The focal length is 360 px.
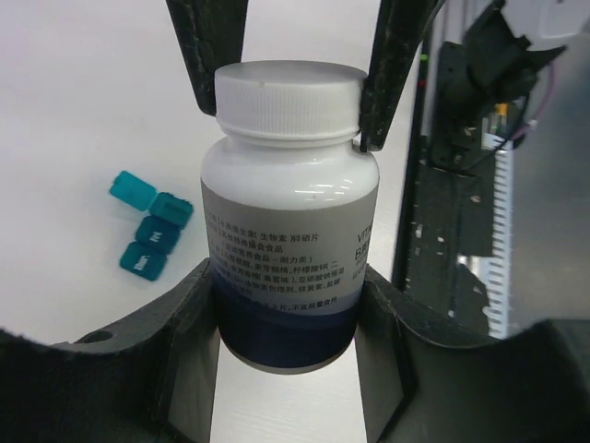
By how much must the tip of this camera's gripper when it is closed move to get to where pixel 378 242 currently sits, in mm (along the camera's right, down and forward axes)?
(99, 3, 269)

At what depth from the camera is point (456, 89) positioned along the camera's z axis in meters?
0.452

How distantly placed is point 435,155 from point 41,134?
455mm

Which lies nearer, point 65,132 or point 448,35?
point 65,132

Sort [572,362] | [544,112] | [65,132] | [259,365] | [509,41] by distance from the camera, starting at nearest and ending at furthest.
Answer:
[572,362] < [259,365] < [509,41] < [65,132] < [544,112]

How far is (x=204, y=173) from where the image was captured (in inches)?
3.69

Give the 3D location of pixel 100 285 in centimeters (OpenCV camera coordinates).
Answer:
(-19.3, 6.2, 35.6)

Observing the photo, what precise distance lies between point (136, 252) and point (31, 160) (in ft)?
0.522

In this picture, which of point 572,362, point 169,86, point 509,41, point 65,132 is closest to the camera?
point 572,362

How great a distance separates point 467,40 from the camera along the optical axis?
1.284ft

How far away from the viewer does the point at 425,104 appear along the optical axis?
48.4cm

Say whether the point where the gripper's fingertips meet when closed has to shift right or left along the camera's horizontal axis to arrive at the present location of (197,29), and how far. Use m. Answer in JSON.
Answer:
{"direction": "left", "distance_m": 0.020}

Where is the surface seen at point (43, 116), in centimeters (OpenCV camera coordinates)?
(-27.6, -11.7, 39.2)

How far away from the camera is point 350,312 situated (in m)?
0.113

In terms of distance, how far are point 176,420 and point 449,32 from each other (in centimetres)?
60.7

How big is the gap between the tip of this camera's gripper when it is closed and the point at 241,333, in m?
0.046

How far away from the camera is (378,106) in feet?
0.281

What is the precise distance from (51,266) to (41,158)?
11.8 cm

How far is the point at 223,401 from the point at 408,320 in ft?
1.038

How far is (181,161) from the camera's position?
404 mm

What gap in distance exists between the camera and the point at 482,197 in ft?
1.488

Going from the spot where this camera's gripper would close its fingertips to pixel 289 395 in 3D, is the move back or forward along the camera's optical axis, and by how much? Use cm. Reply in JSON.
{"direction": "forward", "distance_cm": 20.8}

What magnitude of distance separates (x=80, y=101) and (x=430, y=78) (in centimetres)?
44.4

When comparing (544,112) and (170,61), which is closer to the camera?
(170,61)

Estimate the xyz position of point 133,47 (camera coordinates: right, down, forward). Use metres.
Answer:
(-0.197, -0.213, 0.434)

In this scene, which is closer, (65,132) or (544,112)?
(65,132)

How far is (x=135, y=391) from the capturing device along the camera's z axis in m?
0.062
